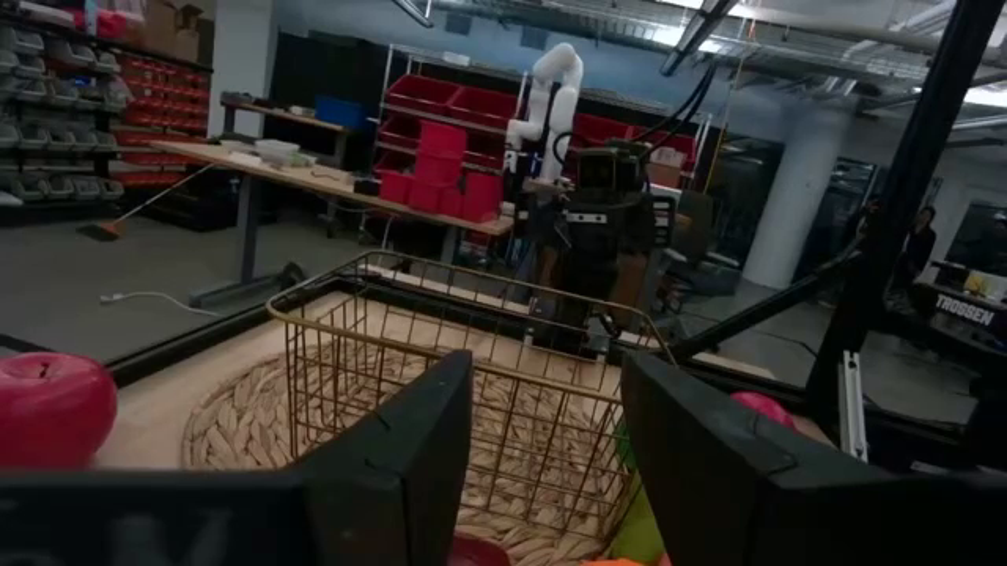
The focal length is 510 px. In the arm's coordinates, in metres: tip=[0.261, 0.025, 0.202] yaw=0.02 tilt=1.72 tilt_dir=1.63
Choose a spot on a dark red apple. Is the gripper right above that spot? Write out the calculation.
Dark red apple: at (57, 385)
Spot straight below the gripper: below the picture
Gap right in the picture ≈ -0.253 m
Gap up in the picture ≈ 0.179 m
Picture right, in the arm's axes = (cos(yaw), sin(yaw)) = (cos(0.02), sin(0.02)) = (1.000, 0.020)
Picture up, in the arm's axes = (-sin(yaw), cos(yaw)) = (-0.020, 1.000)
Move = gap right × picture right + gap up × picture up = -0.253 × (1.000, 0.020) + 0.179 × (-0.020, 1.000) = (-0.257, 0.174) m
Target = tip + move = (0.261, 0.025) + (-0.257, 0.174) = (0.004, 0.199) m
Length of the move = √((-0.257)² + 0.174²) = 0.310 m
Lined up (within 0.02 m)? 0.310 ≥ 0.02, so no
